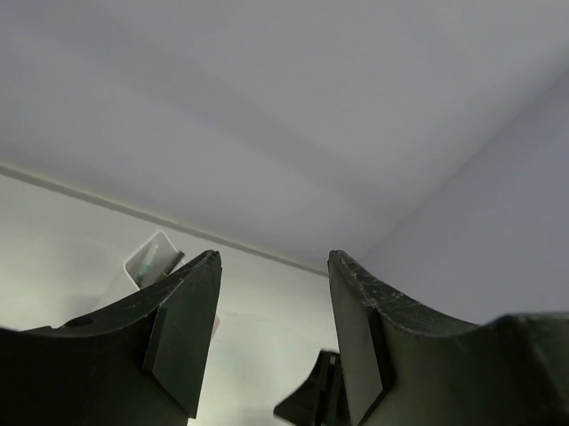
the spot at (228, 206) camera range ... 76 centimeters
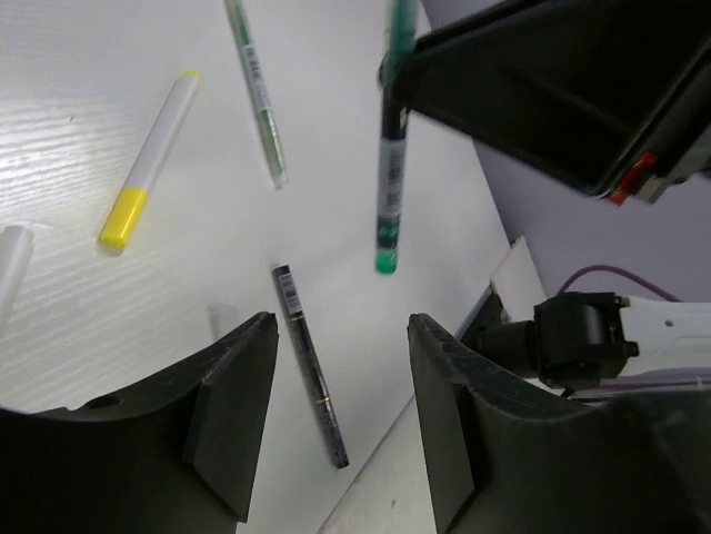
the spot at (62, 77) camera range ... 21 centimeters
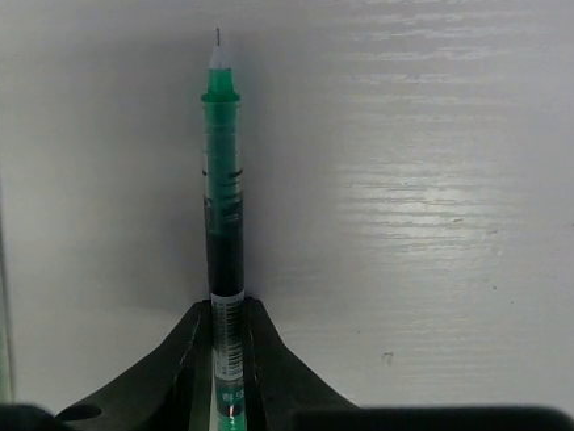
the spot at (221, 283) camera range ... 14 centimeters
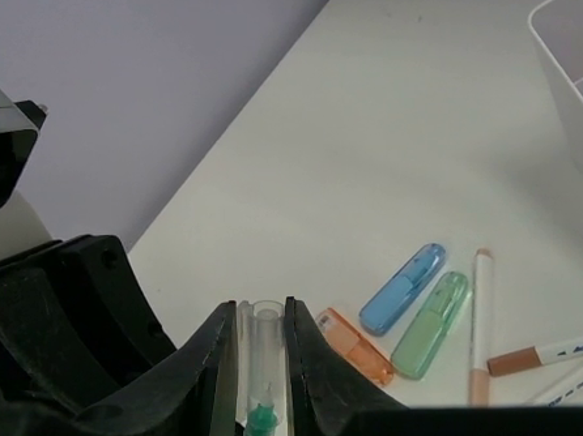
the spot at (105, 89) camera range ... 62 centimeters
